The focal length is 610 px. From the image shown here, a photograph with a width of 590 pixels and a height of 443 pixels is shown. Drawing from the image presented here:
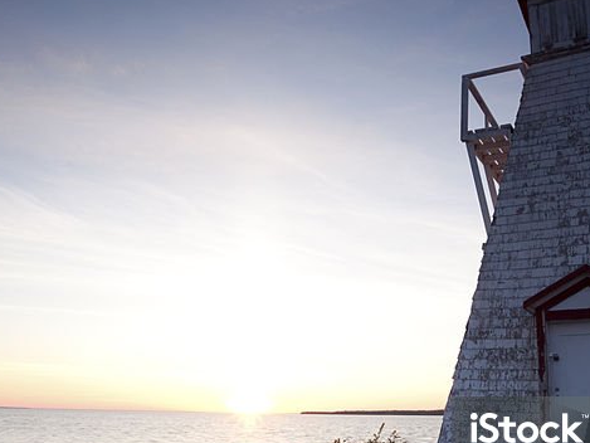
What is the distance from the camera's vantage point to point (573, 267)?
32.0ft

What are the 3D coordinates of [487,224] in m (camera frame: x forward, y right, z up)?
(11.09, 3.55, -0.10)

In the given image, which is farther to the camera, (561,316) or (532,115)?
(532,115)

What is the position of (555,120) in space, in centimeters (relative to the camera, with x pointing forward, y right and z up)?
(1095, 466, 175)

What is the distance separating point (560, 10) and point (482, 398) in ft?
24.0

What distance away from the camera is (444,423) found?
9631 millimetres

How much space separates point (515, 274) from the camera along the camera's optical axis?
10.2m

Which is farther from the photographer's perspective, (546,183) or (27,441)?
(27,441)

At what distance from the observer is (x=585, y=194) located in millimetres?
10113

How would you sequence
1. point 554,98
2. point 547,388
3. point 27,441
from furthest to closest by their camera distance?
point 27,441
point 554,98
point 547,388

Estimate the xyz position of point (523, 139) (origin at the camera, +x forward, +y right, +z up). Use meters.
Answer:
(11.08, 4.16, 1.44)

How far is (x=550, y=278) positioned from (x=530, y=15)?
529 cm

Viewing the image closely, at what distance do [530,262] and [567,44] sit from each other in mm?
4190

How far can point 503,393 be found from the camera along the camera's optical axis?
9551 millimetres

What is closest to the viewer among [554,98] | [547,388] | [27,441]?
[547,388]

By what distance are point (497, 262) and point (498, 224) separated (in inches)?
27.5

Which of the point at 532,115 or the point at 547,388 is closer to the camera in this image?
the point at 547,388

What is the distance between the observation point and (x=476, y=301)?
10369mm

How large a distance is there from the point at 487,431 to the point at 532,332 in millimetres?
1779

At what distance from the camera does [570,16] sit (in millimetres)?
11541

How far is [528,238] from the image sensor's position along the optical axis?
33.7 ft

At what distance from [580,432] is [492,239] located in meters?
3.53

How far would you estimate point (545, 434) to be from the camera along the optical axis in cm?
906
